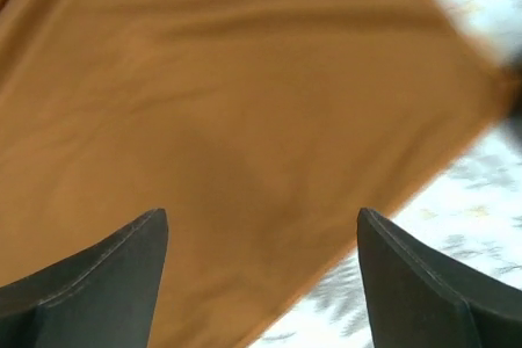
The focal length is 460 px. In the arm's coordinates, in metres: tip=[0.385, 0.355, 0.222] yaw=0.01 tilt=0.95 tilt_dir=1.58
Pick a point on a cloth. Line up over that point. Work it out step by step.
Cloth: at (190, 48)
Where the gripper would land: (265, 207)
Gap right in the image ≈ -0.058 m
Gap up in the image ≈ 0.123 m
Image right, in the arm's axes = (cos(yaw), sin(yaw)) = (cos(0.01), sin(0.01)) = (1.000, 0.010)
Image up, in the arm's axes = (-sin(yaw), cos(yaw)) = (-0.010, 1.000)
Move = gap right × image right + gap up × image up = -0.058 × (1.000, 0.010) + 0.123 × (-0.010, 1.000) = (-0.059, 0.122) m
New position = tip + move = (0.385, 0.355) + (-0.059, 0.122) = (0.326, 0.477) m
Distance to move = √((-0.059)² + 0.122²) = 0.136 m
Already lined up (within 0.02 m)? 0.136 ≥ 0.02, so no
